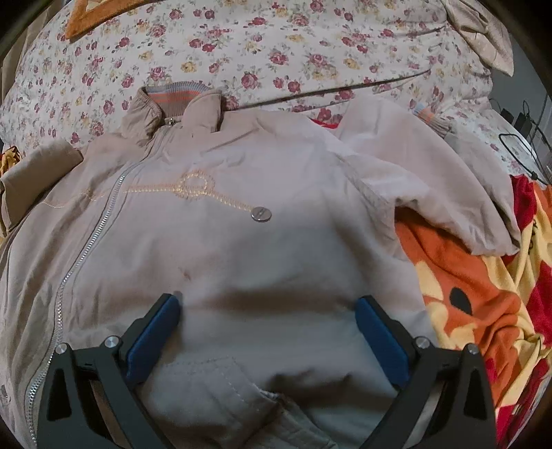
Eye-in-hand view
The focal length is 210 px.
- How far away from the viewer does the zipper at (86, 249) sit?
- 12.1 centimetres
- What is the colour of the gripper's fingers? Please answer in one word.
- Black
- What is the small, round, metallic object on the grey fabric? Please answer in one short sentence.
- It is a snap or button.
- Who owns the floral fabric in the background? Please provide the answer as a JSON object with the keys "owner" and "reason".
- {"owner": null, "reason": "Ownership cannot be determined from the photo."}
